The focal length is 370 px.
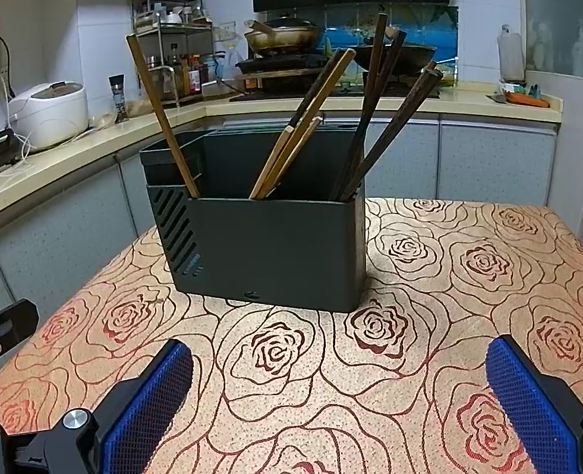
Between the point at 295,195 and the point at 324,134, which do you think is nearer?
the point at 324,134

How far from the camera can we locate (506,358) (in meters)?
0.082

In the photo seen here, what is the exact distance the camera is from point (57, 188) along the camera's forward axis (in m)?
0.713

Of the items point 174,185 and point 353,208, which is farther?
point 174,185

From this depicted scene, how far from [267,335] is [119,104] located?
1.221 metres

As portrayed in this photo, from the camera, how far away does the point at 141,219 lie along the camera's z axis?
1.010 m

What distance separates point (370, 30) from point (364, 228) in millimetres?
1411

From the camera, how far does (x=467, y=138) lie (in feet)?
3.229

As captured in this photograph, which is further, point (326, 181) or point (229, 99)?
point (229, 99)

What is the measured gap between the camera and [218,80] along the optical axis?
144.6cm

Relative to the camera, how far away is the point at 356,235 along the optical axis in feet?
1.015

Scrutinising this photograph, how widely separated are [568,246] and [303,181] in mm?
366

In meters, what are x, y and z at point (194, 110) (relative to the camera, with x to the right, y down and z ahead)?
(-0.340, -0.429, 1.173)

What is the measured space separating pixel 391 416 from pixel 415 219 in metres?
0.331

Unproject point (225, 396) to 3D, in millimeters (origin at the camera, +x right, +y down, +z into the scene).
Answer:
(-54, 123, 264)

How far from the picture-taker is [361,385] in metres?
0.260

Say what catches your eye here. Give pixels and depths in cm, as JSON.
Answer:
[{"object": "single stick", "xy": [161, 118], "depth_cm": 27.0}, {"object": "holder", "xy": [265, 249], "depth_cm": 33.3}]

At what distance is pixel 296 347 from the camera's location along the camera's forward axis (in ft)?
1.006
